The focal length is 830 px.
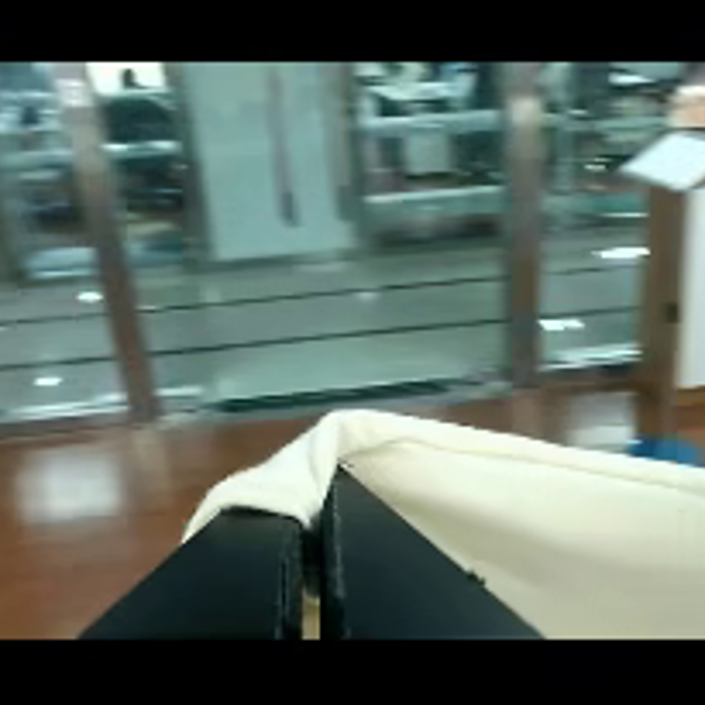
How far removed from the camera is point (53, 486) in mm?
1414

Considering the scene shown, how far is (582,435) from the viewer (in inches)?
59.27

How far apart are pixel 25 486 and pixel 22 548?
7.59 inches

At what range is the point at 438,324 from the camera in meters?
1.694

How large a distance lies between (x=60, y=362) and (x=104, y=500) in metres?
0.384

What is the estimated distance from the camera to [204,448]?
4.954 feet

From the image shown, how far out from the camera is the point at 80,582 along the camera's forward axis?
1167 mm

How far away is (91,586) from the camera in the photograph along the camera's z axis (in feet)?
3.796

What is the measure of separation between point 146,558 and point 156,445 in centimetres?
35.0

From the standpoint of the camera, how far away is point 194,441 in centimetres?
153.2

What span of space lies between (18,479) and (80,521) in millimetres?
205

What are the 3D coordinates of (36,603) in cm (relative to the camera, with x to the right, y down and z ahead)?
(-44.1, 35.0, 113.1)

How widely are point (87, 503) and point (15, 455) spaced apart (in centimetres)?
25.7

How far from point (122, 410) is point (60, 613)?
0.597m

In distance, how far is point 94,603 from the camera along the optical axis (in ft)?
3.690

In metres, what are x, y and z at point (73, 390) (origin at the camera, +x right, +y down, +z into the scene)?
(-0.560, 0.076, 1.642)

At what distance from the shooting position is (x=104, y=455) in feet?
4.931

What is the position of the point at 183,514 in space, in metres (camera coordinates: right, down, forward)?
(-0.271, 0.260, 1.316)
